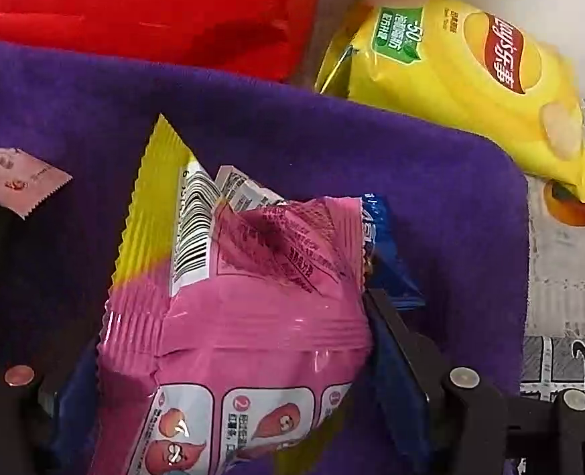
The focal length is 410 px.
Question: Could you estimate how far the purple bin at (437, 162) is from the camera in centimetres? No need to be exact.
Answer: Approximately 19 cm

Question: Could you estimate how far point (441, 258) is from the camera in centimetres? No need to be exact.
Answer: Approximately 18 cm

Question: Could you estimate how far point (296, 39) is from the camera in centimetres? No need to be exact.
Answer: Approximately 20 cm

